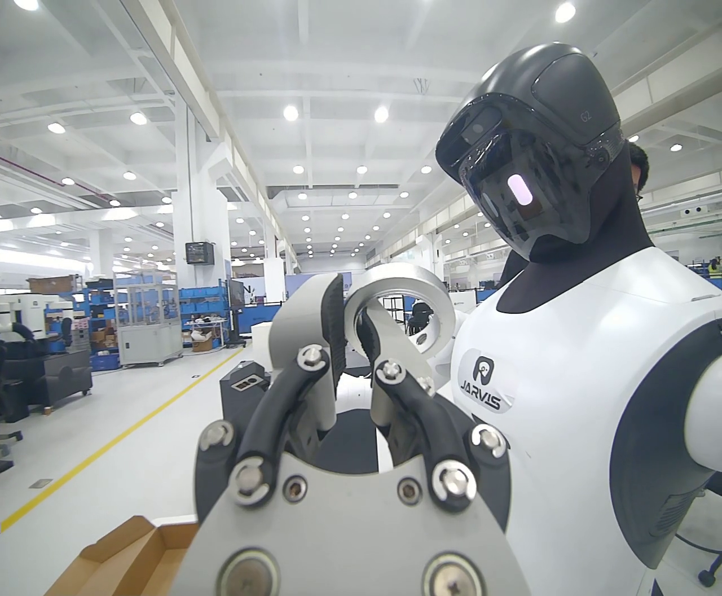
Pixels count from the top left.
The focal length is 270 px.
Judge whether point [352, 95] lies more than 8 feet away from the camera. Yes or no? yes
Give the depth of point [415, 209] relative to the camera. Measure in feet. 28.2 feet
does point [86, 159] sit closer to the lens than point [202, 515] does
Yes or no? no
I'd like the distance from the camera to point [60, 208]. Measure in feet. 20.9 feet
